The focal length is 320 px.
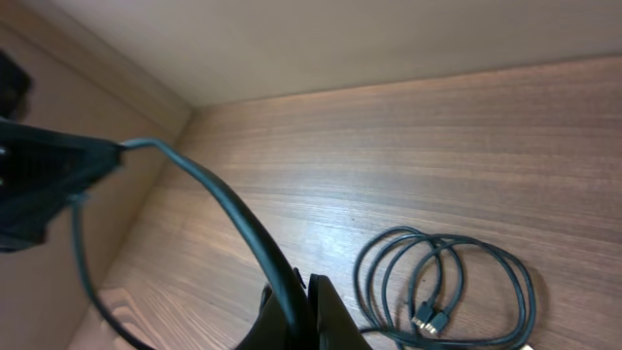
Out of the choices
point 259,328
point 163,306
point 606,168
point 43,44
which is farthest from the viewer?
point 43,44

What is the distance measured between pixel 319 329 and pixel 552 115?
18.05 inches

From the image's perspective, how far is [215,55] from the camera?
0.715 meters

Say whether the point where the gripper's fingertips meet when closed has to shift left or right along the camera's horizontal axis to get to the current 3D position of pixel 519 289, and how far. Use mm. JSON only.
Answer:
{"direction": "right", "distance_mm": 223}

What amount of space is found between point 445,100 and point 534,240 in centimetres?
24.1

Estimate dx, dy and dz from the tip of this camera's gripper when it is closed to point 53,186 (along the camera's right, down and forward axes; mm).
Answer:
(-158, -28, 100)

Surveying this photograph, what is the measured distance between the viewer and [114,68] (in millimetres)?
850

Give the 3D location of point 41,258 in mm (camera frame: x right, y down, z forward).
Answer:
(-651, 204, 762)

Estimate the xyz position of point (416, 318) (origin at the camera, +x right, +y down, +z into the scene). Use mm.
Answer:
(128, 170, 370)

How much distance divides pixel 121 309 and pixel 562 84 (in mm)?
949

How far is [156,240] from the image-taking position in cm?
79.6

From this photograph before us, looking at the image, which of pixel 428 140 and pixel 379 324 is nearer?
pixel 379 324

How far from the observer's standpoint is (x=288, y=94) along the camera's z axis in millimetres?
752

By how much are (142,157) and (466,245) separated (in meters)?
0.884

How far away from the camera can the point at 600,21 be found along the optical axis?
0.357 m

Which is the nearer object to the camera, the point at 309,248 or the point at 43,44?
the point at 309,248

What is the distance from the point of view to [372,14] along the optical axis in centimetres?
46.2

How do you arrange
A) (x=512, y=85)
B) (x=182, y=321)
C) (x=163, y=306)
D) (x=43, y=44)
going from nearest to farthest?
(x=512, y=85)
(x=182, y=321)
(x=163, y=306)
(x=43, y=44)

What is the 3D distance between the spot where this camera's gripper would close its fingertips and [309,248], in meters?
0.425

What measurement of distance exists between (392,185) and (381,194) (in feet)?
0.071

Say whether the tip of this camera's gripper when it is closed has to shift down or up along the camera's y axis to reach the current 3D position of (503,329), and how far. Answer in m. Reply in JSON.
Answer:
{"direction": "down", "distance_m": 0.125}

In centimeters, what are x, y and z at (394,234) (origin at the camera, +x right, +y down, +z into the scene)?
(12.0, 8.4, 43.9)

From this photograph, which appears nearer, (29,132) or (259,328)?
(259,328)

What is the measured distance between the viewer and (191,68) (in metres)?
0.806

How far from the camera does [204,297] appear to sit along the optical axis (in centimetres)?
59.9

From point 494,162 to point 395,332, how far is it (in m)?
0.248

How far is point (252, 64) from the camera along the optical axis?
2.276ft
